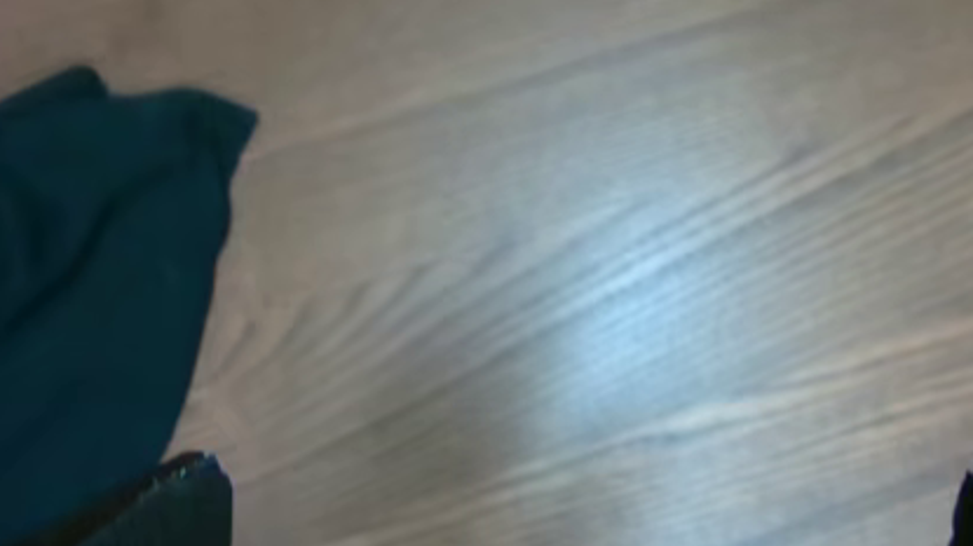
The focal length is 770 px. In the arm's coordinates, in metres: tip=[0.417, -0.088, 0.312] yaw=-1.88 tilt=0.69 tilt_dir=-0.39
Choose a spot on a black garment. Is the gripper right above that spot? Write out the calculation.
Black garment: pixel (38, 212)
Spot straight below the gripper: (547, 427)
Offset right in the picture ≈ -0.272 m
Offset up in the picture ≈ 0.106 m
Picture right, in the arm's axes = (cos(yaw), sin(yaw)) = (cos(-1.88), sin(-1.88)) = (-0.304, -0.953)
Picture up, in the arm's axes = (-sin(yaw), cos(yaw)) = (0.953, -0.304)
Move = offset right × picture right + offset up × picture up = -0.272 × (-0.304, -0.953) + 0.106 × (0.953, -0.304) = (0.184, 0.227) m
Goal = tip + move = (0.417, -0.088) + (0.184, 0.227) = (0.601, 0.139) m
Distance to move = √(0.184² + 0.227²) = 0.292 m
Lined up (within 0.02 m)? 0.292 ≥ 0.02, so no
